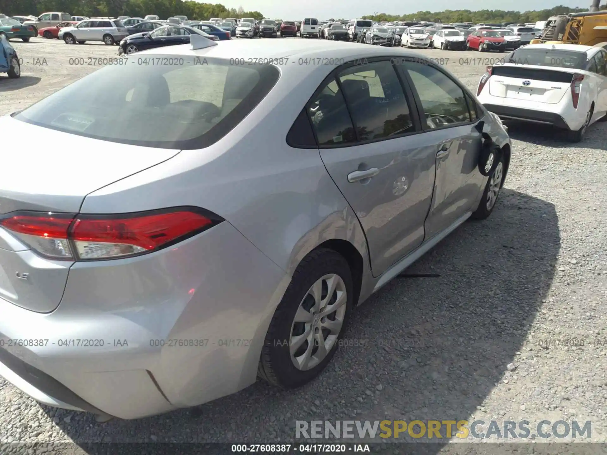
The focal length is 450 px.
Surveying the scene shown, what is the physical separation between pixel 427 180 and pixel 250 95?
4.73ft

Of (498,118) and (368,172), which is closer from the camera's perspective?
(368,172)

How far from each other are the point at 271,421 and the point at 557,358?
182 centimetres

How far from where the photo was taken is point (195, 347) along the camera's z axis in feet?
5.72

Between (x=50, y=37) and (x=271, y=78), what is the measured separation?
41.4m

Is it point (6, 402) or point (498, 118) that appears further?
point (498, 118)

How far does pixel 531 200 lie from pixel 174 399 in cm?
474

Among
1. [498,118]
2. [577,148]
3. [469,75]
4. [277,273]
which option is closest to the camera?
[277,273]

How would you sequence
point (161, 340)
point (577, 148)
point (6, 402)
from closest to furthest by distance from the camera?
point (161, 340) → point (6, 402) → point (577, 148)

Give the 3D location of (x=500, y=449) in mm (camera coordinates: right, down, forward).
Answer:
(963, 1086, 2197)

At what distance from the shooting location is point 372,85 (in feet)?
9.39

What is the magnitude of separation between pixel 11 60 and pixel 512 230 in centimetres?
1435

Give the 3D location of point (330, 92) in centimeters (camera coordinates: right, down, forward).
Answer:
(15, -73, 244)

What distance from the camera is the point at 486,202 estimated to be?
4.46 metres

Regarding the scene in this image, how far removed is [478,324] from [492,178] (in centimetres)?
184

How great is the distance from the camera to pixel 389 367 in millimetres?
2672

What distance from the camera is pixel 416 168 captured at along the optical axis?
2.88m

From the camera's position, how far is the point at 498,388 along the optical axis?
2543 millimetres

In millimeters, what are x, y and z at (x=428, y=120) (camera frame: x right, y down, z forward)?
(872, -747, 3139)

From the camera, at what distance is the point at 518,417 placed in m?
2.37

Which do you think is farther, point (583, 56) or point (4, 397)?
point (583, 56)

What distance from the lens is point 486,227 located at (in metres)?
4.55

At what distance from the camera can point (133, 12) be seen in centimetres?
6700
